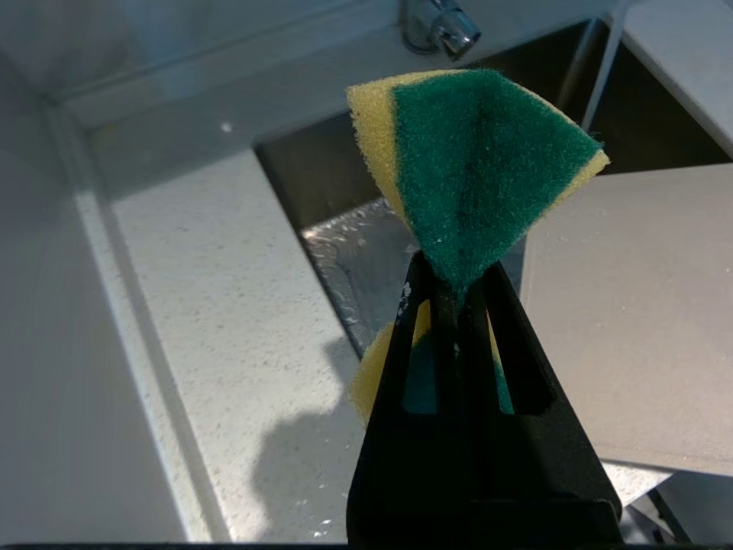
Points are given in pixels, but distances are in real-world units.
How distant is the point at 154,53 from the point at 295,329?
37.0cm

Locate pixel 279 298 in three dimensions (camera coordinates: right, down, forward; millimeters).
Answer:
(-86, 24, 505)

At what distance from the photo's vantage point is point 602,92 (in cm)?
72.6

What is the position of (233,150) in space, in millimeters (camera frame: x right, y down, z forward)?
(-154, -146, 599)

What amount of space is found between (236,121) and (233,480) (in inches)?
16.13

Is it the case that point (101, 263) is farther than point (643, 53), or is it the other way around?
point (643, 53)

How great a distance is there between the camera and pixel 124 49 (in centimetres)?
58.1

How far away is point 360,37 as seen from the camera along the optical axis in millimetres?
678

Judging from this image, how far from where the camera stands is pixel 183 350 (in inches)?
19.16

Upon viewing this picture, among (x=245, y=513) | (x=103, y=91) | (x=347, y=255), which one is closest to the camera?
(x=245, y=513)

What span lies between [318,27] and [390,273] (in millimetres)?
351

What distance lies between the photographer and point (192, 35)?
595 millimetres

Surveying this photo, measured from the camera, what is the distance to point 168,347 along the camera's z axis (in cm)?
48.9

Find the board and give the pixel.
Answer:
[714,305]

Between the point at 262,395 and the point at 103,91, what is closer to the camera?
the point at 262,395

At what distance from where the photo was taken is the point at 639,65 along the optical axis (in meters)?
0.645

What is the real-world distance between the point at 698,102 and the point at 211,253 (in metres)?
0.623

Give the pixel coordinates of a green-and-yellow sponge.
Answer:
(470, 167)

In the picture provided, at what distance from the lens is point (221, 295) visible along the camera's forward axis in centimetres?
51.1
